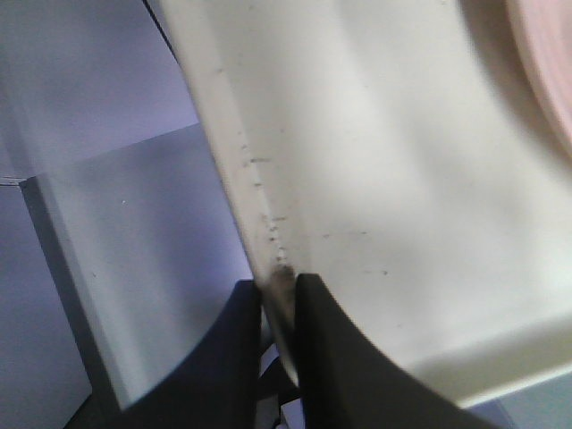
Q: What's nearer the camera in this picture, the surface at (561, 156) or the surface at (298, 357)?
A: the surface at (298, 357)
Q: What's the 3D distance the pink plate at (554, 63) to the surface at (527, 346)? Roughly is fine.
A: roughly 84 mm
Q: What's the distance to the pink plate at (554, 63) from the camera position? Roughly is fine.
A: roughly 126 mm
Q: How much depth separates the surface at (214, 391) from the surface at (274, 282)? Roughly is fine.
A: roughly 53 mm
